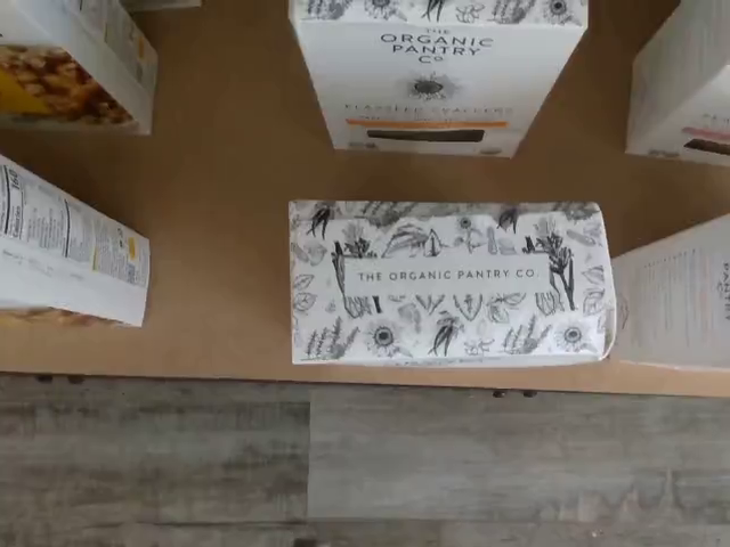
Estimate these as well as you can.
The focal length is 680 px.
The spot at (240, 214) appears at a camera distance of 45.1cm.
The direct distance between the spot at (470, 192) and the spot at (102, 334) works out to 25.7cm.
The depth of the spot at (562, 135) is 45.8cm.
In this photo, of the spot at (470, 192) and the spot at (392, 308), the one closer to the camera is the spot at (392, 308).
